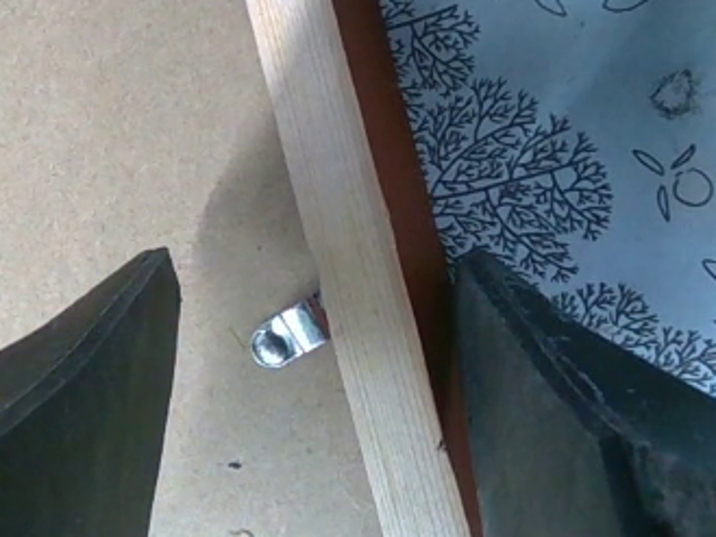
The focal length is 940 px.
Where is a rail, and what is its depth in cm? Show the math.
Position in the image: (290, 38)
Endpoints: (285, 155), (405, 125)
Apparent size = √((405 − 285)² + (155 − 125)²) = 124 px
Real size ≈ 2.0 cm
Distance from the camera = focal length × real size ÷ apparent size = 940 × 2.0 ÷ 124 = 15.2 cm
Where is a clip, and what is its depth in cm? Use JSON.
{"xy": [290, 331], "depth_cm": 15.5}
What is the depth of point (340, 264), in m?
0.143
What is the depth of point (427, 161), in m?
0.154
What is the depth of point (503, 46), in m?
0.147
